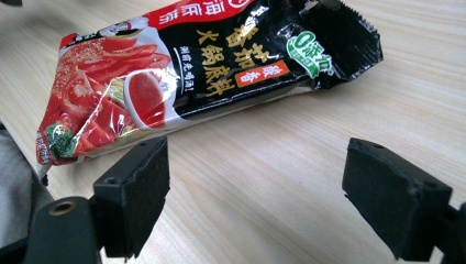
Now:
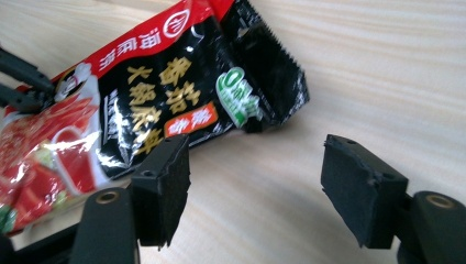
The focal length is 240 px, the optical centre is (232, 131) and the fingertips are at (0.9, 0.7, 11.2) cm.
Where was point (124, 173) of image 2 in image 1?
[196, 112]
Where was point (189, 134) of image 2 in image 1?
[261, 81]
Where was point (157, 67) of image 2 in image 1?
[224, 32]
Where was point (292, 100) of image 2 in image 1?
[364, 61]
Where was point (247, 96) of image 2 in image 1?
[320, 53]
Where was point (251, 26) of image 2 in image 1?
[320, 1]
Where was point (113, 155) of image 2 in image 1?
[186, 96]
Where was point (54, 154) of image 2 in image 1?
[125, 90]
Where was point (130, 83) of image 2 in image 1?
[200, 43]
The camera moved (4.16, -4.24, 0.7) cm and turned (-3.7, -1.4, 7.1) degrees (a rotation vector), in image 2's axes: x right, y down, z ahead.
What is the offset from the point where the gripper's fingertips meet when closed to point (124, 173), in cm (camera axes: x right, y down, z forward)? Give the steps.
Same point in image 1: (196, 112)
Lens distortion: small
Without the rotation = (196, 112) rotated by (3.7, 1.4, -7.1) degrees = (199, 101)
Disparity in x = 199 - 124 = 75 px
Pixels from centre = 199 - 232 = -33 px
Depth = (focal length · move right - pixels from centre · move ahead) / disparity = (240 · 4.16 - (-33) · 0.7) / 75 = (998.4 - (-23.1)) / 75 = 1021.5 / 75 = 13.6 cm
Right of the camera = (x - centre x) · depth / focal length = (124 - 232) · 13.6 / 240 = -6.1 cm
Down from the camera = (y - centre y) · depth / focal length = (173 - 131) · 13.6 / 240 = 2.4 cm
From the fingertips = (right, down, depth) - fingertips = (-6.1, 2.4, 13.6) - (0.9, 0.7, 11.2) = (-7.0, 1.7, 2.4) cm
Between the fingers? no
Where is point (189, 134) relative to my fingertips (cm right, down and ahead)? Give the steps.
Same point in image 1: (261, 81)
Lens distortion: small
Without the rotation = (261, 81) rotated by (3.7, 1.4, -7.1) degrees = (260, 61)
Disparity in y = 61 - 134 = -73 px
Pixels from centre = 61 - 131 = -70 px
Depth = (focal length · move down - pixels from centre · move ahead) / disparity = (240 · (-4.24) - (-70) · 0.7) / (-73) = (-1017.6 - (-49)) / (-73) = -968.6 / (-73) = 13.3 cm
Right of the camera = (x - centre x) · depth / focal length = (189 - 232) · 13.3 / 240 = -2.4 cm
Down from the camera = (y - centre y) · depth / focal length = (134 - 131) · 13.3 / 240 = 0.2 cm
From the fingertips = (right, down, depth) - fingertips = (-2.4, 0.2, 13.3) - (0.9, 0.7, 11.2) = (-3.3, -0.5, 2.1) cm
Between the fingers? no
